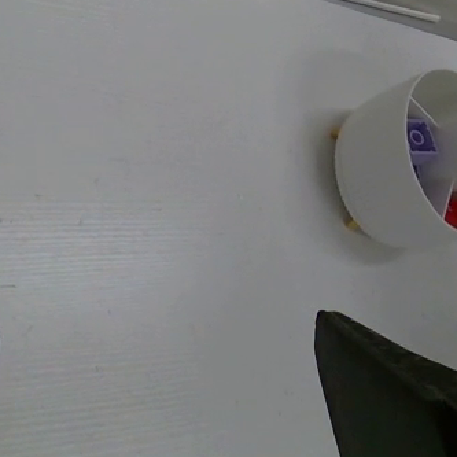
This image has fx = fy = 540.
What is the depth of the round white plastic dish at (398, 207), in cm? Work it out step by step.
Actual size ≈ 13.8 cm
Opposite edges: (403, 83), (443, 243)
Size in the image = √((443 - 403)² + (243 - 83)²) = 165 px
Distance = focal length × actual size / size in the image = 540 × 13.8 / 165 = 45.2 cm
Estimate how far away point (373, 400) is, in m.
0.11
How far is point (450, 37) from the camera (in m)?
0.66
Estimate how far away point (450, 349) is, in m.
0.56
